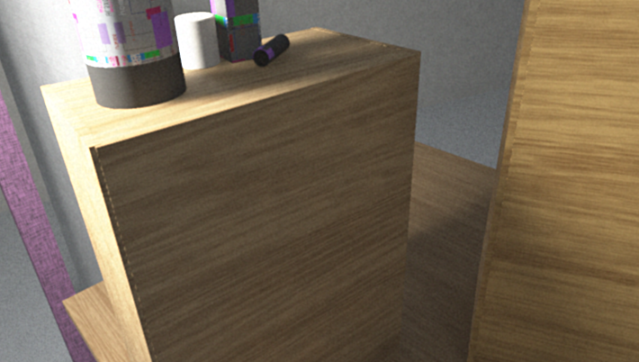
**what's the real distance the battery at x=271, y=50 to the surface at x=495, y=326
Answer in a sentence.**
I get 50.6 cm.

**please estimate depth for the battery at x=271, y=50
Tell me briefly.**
Around 51.7 cm.

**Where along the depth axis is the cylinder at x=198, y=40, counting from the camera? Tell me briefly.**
Approximately 50.4 cm.

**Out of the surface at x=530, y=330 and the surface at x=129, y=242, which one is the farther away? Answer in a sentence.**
The surface at x=530, y=330 lies farther out.

